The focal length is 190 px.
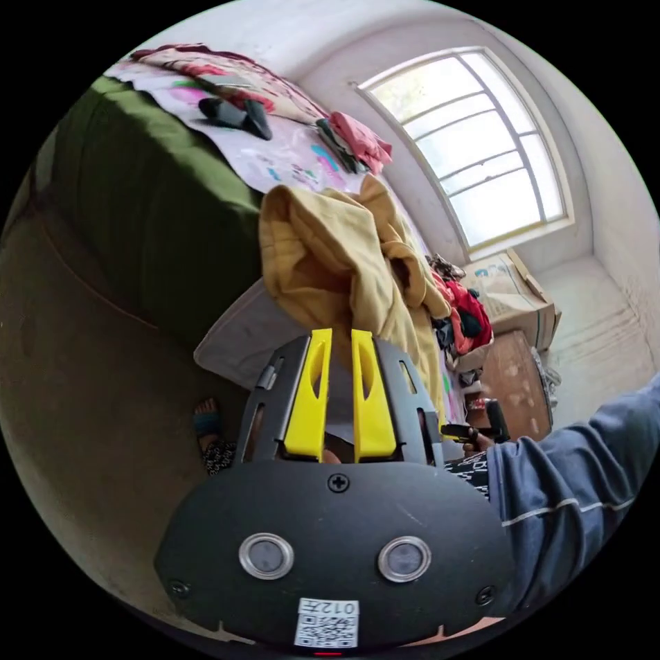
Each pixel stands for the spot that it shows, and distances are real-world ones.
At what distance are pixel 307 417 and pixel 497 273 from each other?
2.400m

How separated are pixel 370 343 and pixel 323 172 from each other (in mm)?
554

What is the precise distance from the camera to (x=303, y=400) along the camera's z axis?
0.077 metres

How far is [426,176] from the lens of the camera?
154.5cm

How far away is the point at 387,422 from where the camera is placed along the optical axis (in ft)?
0.225

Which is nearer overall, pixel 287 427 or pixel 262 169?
pixel 287 427

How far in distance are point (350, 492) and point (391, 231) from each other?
49.9 cm

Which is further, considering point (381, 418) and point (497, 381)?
point (497, 381)

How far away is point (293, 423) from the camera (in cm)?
6.9

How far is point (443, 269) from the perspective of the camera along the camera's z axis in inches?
47.48

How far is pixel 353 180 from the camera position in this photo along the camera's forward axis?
0.641m

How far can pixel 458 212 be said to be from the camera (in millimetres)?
1857

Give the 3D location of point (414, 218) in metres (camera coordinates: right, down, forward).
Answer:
(0.968, -1.289, 1.918)

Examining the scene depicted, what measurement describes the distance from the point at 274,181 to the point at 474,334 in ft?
3.840

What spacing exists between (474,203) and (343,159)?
217.4cm

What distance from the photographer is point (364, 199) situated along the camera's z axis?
0.439 metres

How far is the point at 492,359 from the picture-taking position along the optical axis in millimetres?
1205

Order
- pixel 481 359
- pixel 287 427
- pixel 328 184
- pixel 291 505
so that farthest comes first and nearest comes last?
pixel 481 359 > pixel 328 184 > pixel 287 427 > pixel 291 505

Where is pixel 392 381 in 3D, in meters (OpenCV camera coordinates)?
(0.029, 0.024, 0.085)

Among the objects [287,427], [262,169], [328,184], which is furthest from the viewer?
[328,184]

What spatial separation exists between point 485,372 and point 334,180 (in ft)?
5.184

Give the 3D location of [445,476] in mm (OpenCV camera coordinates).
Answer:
(36, 45, 44)

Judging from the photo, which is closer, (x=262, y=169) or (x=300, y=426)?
(x=300, y=426)
